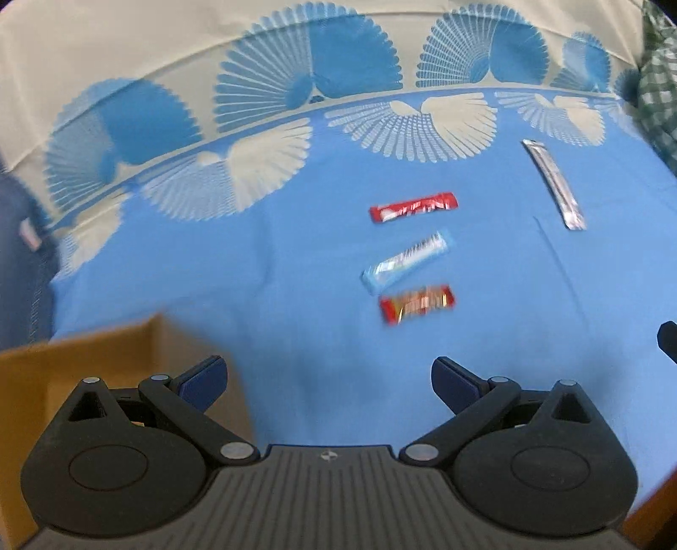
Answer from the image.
3D dist point (537, 218) to point (451, 162) (cm): 13.1
excess range of point (455, 182) relative to point (482, 306) (cm): 6.7
point (306, 351) depth (cm): 28.4
true distance point (200, 305) to point (306, 351) (cm): 12.8
